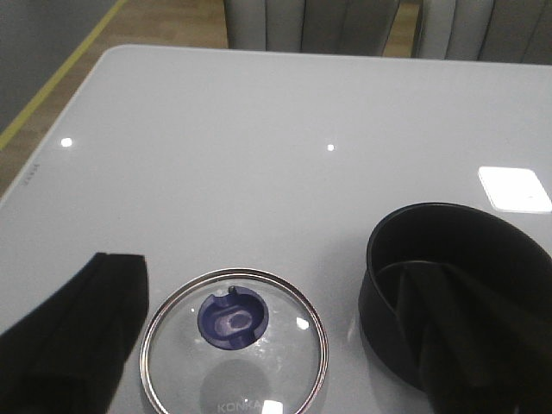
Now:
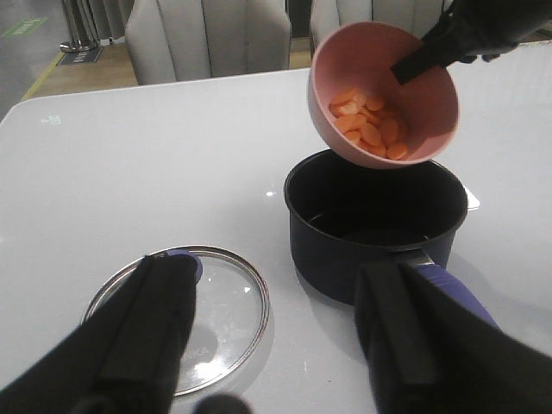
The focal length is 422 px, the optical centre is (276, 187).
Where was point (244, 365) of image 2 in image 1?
out of view
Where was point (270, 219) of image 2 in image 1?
[342, 256]
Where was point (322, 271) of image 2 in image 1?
[389, 349]
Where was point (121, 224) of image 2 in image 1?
[194, 226]
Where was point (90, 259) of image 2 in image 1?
[162, 260]
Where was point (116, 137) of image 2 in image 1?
[201, 117]
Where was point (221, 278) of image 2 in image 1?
[283, 316]
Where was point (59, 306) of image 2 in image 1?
hidden
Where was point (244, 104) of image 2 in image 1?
[334, 100]
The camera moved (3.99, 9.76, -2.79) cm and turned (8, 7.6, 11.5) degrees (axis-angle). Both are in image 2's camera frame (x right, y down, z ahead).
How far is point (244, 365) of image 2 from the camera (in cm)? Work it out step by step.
In image 1: out of view, so can't triangulate
Estimated depth ≈ 35.5 cm
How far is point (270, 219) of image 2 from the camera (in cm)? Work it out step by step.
In image 1: (342, 256)
Lens distortion: small
With the camera's turn undone = (342, 256) rotated by (-8, -7.6, -11.5) degrees = (306, 307)
Parallax in y = 307 - 219 = 88 px
Pixels from centre = 307 - 187 = 120 px
Depth = (focal length · move down - pixels from centre · move ahead) / parallax = (422 · 9.76 - 120 · (-2.79)) / 88 = (4118.72 - (-334.8)) / 88 = 4453.52 / 88 = 50.6 cm
